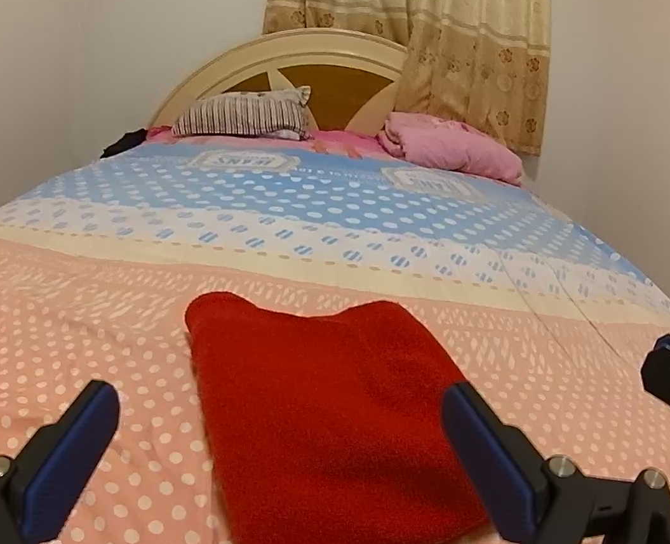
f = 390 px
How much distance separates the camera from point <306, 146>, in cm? Depth: 143.0 cm.
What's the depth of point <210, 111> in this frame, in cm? It's roughly 150.7 cm from the lens.
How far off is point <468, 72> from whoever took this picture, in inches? That's 65.3 in.
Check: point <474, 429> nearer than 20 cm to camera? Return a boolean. true
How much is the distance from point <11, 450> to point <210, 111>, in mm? Estimated: 1588 mm.
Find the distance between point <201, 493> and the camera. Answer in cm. 21.3 cm or so.
